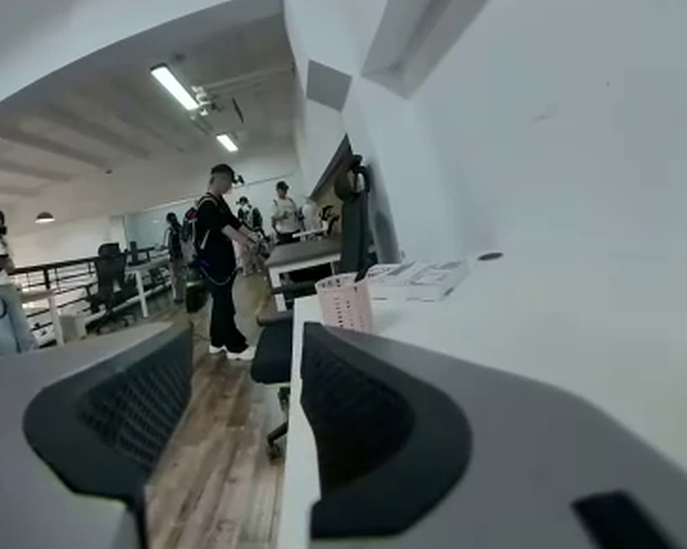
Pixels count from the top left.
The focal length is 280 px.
further back: point <469, 121> or point <136, 300>	point <136, 300>
further back: point <119, 82> or point <133, 27>	point <119, 82>
further back: point <182, 4> or point <478, 112>	point <182, 4>
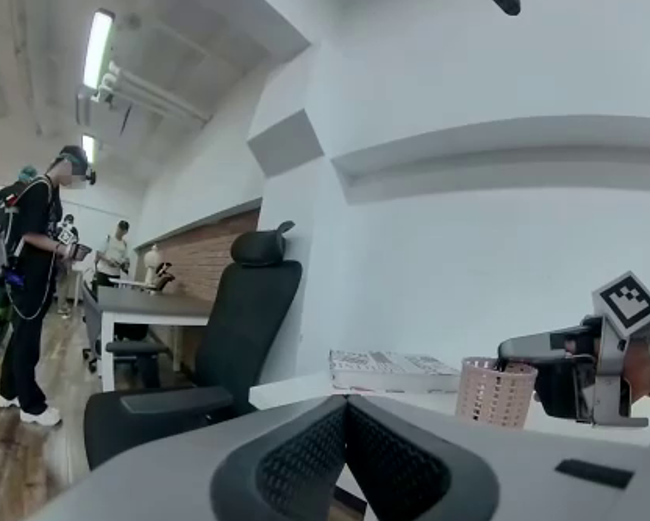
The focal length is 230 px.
further back: point <482, 80> or point <336, 122>	point <336, 122>
further back: point <552, 371> or point <433, 107>	point <433, 107>
further back: point <171, 232> or point <517, 395>	point <171, 232>
